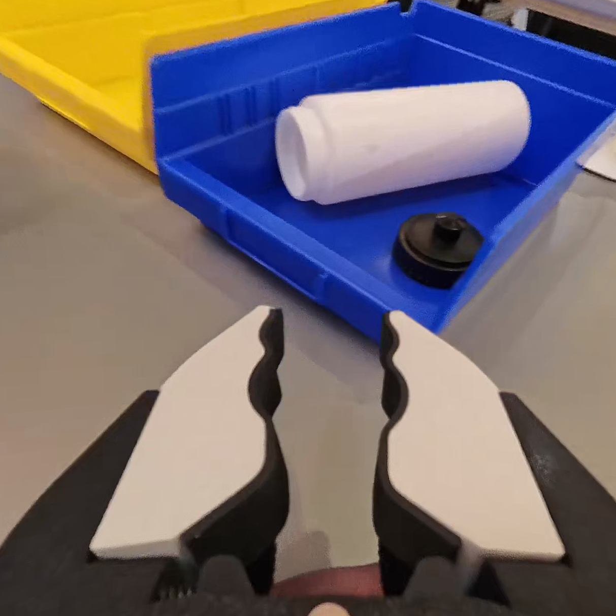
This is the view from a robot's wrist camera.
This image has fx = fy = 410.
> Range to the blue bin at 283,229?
9.2 inches
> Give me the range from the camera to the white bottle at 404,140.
11.4 inches
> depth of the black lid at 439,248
11.0 inches
